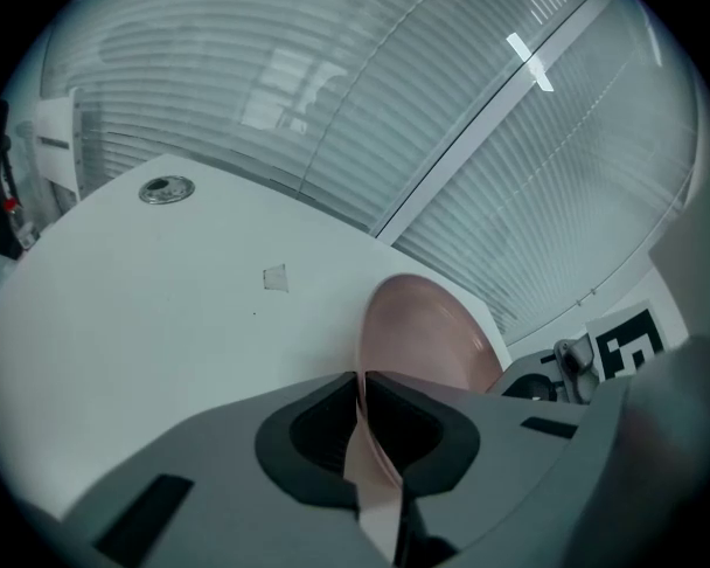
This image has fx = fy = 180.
Q: The spot at [362, 310] is less than 30 cm from camera, true?
A: yes
Q: Which one is deeper in the image, the spot at [225, 302] or the spot at [242, 146]? Reply in plain English.
A: It's the spot at [242, 146].
Q: Which one's further back, the spot at [392, 304] or the spot at [315, 186]? Reply in plain English.
A: The farther one is the spot at [315, 186].
Q: The spot at [501, 355] is less than 21 cm from camera, true?
A: no
Q: How far away does the spot at [404, 217] sit from the point where this was shot? Reply in plain English.
A: It's about 27.5 cm away.
